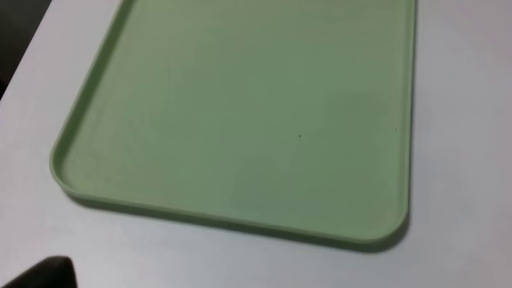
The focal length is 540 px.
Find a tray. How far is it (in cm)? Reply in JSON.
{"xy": [244, 100], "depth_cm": 44.8}
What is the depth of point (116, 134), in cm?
42.5
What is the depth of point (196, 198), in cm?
39.7
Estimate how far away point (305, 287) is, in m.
0.365
